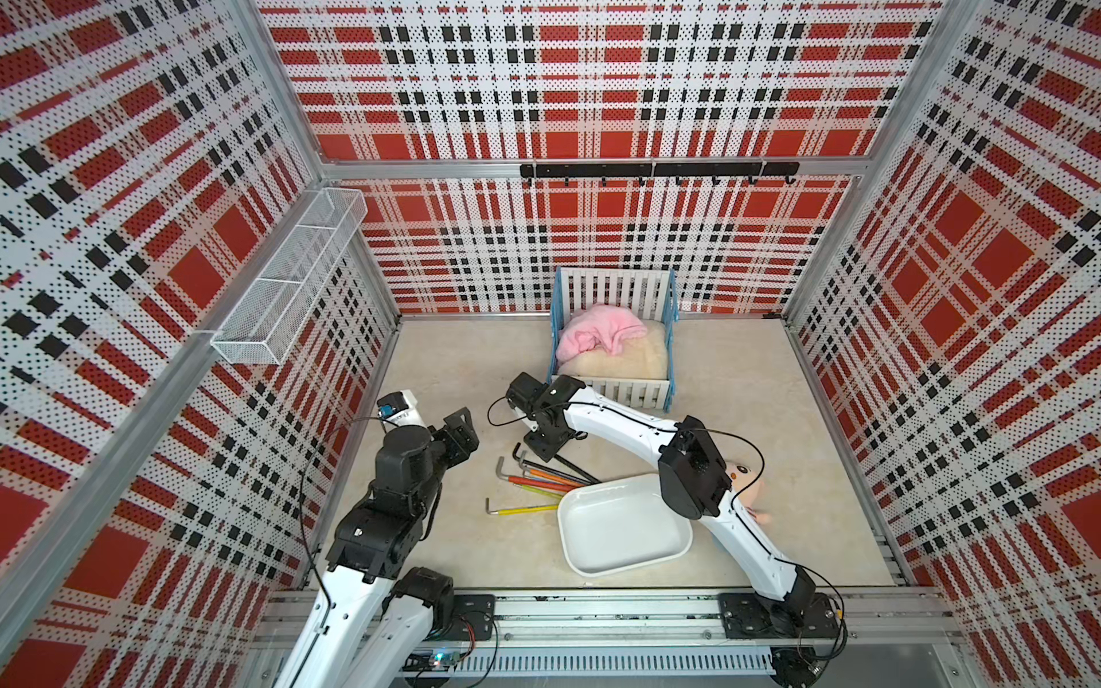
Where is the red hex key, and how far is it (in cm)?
(500, 461), 94.2 cm
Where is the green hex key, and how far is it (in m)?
(526, 488), 0.909 m
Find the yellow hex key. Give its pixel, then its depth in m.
(538, 508), 0.874 m
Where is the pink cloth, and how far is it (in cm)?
(604, 328), 98.3 cm
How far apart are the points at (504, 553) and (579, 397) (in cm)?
38.7
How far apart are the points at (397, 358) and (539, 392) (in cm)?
57.9
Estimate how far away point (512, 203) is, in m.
1.009
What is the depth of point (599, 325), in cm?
97.3
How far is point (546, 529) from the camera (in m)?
0.854
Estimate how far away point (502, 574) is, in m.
0.804
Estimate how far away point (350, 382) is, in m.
1.065
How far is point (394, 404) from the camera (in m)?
0.607
